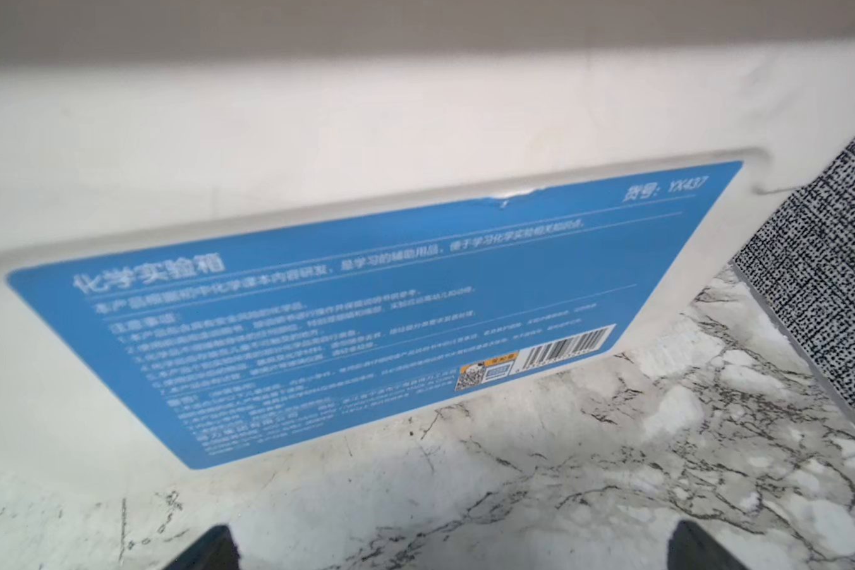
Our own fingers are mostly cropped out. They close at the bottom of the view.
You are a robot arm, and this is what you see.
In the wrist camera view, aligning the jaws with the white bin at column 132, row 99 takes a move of 4.2 cm left and 8.5 cm up.
